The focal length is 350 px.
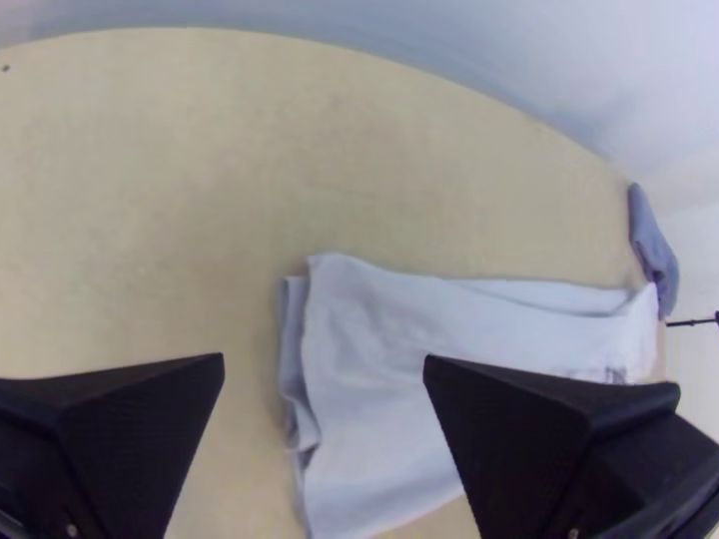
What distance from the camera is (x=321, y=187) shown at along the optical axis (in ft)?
0.762

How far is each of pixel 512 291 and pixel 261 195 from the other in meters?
0.238

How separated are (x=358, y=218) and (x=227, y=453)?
0.179m

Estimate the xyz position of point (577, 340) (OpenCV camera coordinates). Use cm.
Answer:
(27.0, 8.4, 35.5)

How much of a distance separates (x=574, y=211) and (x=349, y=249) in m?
0.354

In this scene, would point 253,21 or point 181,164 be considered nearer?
point 181,164

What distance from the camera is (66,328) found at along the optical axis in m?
0.143

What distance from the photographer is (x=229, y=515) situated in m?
0.167

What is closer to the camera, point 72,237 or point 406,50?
point 72,237

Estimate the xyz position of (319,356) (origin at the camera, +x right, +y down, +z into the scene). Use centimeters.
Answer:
(-2.5, 5.5, 21.1)

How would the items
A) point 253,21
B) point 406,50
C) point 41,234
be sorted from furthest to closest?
point 406,50, point 253,21, point 41,234

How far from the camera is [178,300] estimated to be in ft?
0.585

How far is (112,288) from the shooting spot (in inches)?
6.33

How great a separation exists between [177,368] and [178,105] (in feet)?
0.655

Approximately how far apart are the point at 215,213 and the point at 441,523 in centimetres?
30.8

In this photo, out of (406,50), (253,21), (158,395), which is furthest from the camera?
(406,50)

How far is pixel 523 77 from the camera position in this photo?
47.2 cm

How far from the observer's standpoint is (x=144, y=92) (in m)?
0.182

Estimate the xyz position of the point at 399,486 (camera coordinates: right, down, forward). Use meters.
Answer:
(0.034, 0.162, 0.221)

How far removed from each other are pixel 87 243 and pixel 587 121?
2.820 feet

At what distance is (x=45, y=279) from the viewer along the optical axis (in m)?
0.140

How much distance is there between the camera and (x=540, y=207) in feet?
1.167
